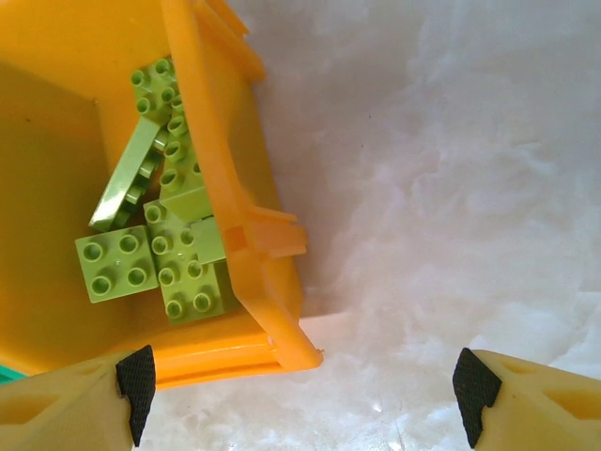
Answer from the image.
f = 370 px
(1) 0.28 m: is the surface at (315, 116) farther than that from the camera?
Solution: No
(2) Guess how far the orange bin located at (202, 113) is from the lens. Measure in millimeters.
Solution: 117 mm
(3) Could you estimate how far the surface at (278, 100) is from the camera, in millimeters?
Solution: 192 mm
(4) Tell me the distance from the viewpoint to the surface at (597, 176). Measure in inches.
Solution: 5.9 in
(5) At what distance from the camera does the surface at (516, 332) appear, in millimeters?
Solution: 159 mm
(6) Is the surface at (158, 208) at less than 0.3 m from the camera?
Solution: Yes
